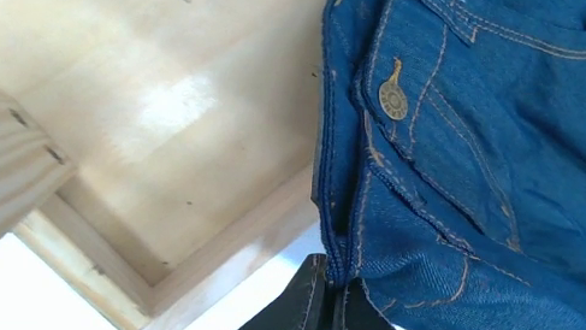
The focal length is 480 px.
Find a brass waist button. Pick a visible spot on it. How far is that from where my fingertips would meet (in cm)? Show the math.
Where the fingertips would meet: at (331, 270), depth ≈ 14.9 cm
Brass waist button: at (391, 100), depth ≈ 25.4 cm
Forward = object depth - fingertip depth = 25.4 - 14.9 = 10.5 cm
Right of the fingertips ≈ 2.9 cm
Down from the fingertips ≈ -7.9 cm
Total distance = √(forward² + right² + down²) = √(10.5² + 2.9² + (-7.9)²) = 13.5 cm
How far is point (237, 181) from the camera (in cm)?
29.3
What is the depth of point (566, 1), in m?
0.30
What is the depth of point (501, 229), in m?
0.31
